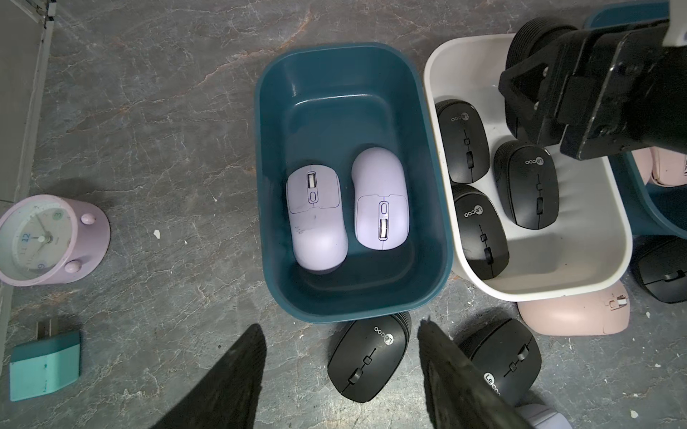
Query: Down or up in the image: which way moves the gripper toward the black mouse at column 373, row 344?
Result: Down.
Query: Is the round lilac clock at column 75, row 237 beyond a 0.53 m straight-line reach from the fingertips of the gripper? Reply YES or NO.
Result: NO.
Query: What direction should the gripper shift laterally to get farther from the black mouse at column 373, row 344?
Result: Left.
